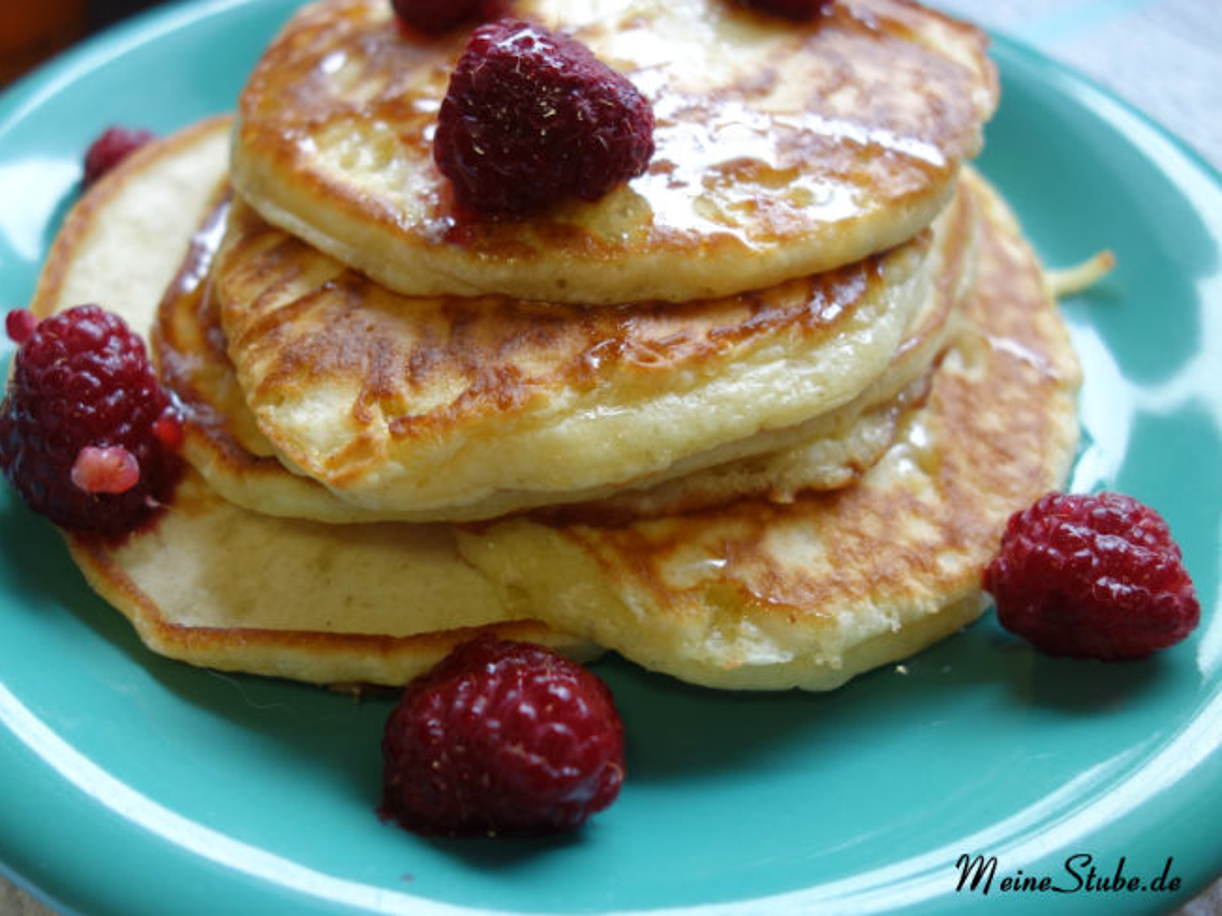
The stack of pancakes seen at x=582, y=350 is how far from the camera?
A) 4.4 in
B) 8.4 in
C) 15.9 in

B

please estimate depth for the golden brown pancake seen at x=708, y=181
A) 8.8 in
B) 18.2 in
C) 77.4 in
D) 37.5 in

A

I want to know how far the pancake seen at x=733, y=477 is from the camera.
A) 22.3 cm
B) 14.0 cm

A

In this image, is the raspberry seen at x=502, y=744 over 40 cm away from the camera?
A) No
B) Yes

A

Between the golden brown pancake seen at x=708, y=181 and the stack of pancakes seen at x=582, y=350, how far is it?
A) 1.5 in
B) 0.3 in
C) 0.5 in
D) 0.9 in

D

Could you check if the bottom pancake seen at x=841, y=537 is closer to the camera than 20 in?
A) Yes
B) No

A

